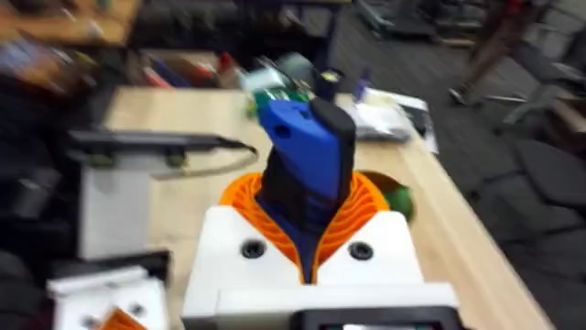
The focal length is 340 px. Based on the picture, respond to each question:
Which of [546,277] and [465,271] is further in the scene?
[546,277]

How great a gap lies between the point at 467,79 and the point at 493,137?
0.583 metres

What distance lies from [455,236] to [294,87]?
0.654 meters

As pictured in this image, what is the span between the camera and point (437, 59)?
3591mm

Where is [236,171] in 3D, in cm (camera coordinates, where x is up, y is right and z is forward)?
(-2.4, -12.4, 69.0)

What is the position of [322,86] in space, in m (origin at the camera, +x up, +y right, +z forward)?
(0.193, 0.068, 0.879)

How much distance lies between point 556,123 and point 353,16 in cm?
259.8

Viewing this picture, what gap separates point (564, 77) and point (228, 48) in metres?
2.415

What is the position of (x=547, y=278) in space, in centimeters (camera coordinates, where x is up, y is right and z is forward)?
(-59.6, 126.3, 168.8)

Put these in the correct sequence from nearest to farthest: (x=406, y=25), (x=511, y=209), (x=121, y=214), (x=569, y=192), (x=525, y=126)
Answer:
(x=121, y=214) → (x=569, y=192) → (x=511, y=209) → (x=525, y=126) → (x=406, y=25)

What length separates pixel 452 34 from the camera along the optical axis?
13.246 feet

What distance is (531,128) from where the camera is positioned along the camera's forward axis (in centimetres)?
277.0

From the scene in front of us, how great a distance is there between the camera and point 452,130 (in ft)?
8.391

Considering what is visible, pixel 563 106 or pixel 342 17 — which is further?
pixel 342 17

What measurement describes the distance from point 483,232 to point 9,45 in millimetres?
1169

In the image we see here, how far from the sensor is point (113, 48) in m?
1.259

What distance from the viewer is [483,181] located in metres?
2.059

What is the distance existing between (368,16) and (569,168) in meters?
2.964

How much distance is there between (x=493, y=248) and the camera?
2.147 feet

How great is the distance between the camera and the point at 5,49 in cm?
80.4

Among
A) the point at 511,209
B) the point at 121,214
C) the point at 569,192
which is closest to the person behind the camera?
the point at 121,214

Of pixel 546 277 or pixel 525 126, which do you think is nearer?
pixel 546 277

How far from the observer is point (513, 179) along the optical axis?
2.238 m
